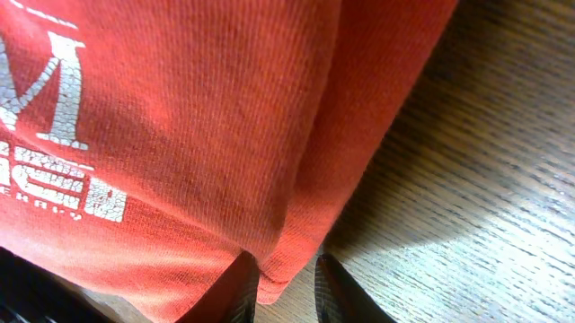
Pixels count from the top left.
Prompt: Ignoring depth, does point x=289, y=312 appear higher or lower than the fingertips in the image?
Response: Point x=289, y=312 is lower in the image.

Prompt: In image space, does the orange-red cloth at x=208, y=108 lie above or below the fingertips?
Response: In the image, the orange-red cloth at x=208, y=108 is above the fingertips.

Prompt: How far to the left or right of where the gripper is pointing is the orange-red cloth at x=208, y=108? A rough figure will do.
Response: Compared with the fingertips, the orange-red cloth at x=208, y=108 sits off to the side by 2 cm left.

